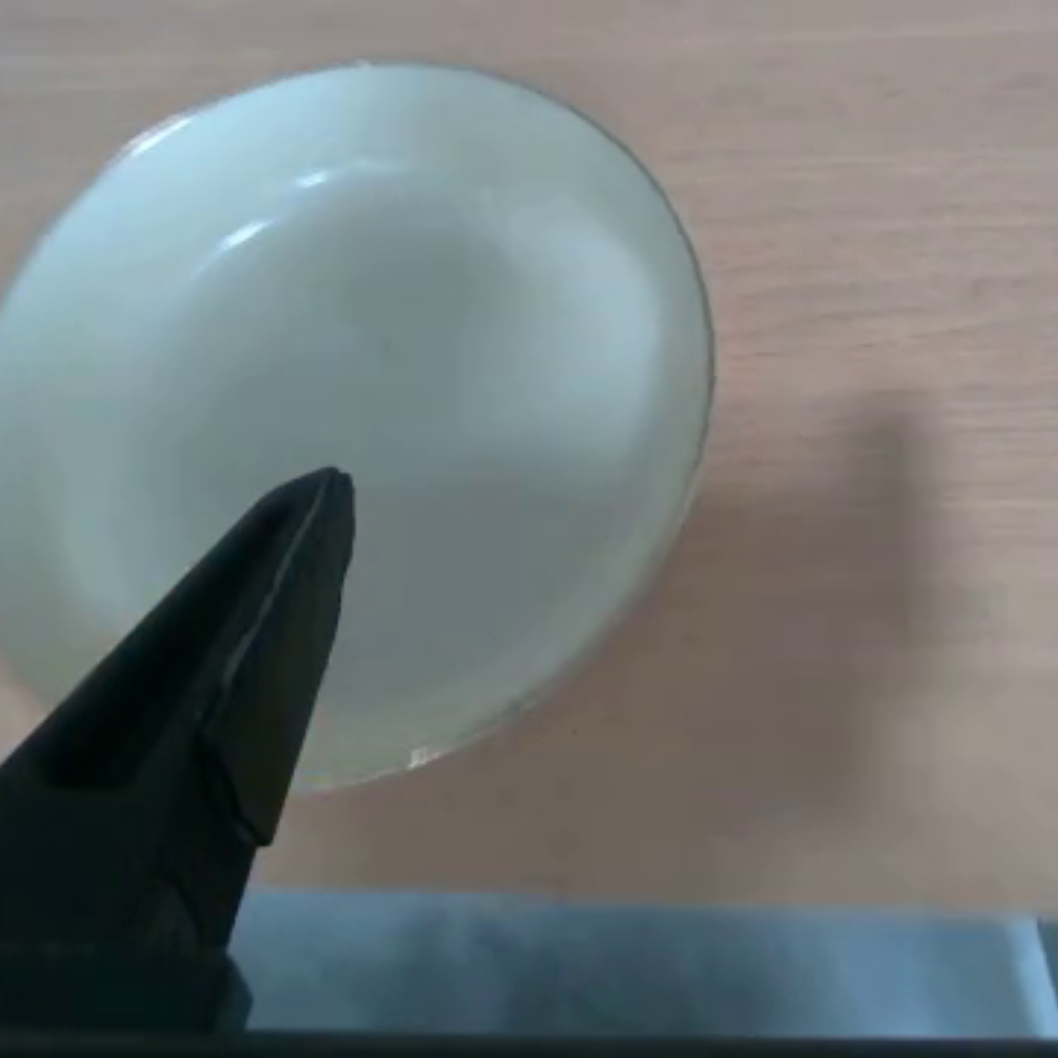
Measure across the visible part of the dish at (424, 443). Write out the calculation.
True size: about 12.8 cm
Opposite edges: (5, 293), (675, 534)
Apparent size = sqrt((675 - 5)^2 + (534 - 293)^2) = 712 px
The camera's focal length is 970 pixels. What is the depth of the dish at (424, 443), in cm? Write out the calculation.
Depth = focal length * true size / apparent size = 970 * 12.8 / 712 = 17.4 cm
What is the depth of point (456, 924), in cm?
15.2
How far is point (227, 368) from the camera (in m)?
0.191
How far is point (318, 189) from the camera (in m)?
0.204
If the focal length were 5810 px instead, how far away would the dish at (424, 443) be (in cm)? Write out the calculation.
Depth = focal length * true size / apparent size = 5810 * 12.8 / 712 = 104.4 cm
